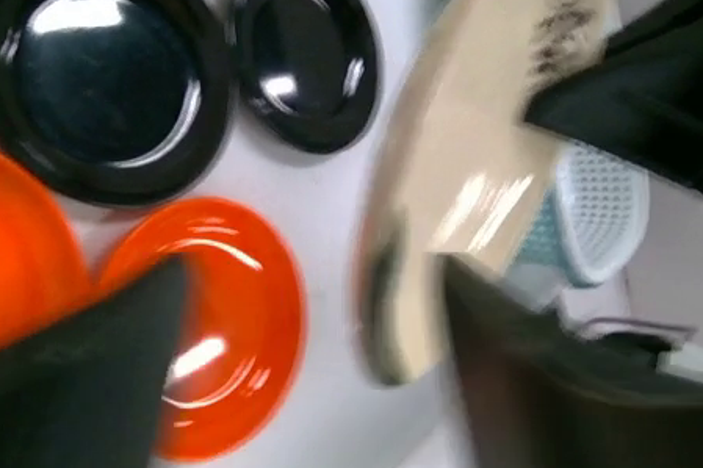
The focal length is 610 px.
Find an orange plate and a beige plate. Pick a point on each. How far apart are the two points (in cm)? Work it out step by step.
Orange plate: pixel (245, 331), depth ≈ 38.8 cm
Beige plate: pixel (464, 174), depth ≈ 21.4 cm
Gap in the image plane ≈ 13.8 cm
Depth gap = 38.8 − 21.4 = 17.4 cm
Distance = √(gap in the image plane² + depth gap²) = √(13.8² + 17.4²) = 22.2 cm
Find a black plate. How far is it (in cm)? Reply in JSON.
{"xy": [102, 75], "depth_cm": 33.3}
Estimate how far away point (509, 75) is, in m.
0.21
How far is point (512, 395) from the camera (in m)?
0.08
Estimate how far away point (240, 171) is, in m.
0.40
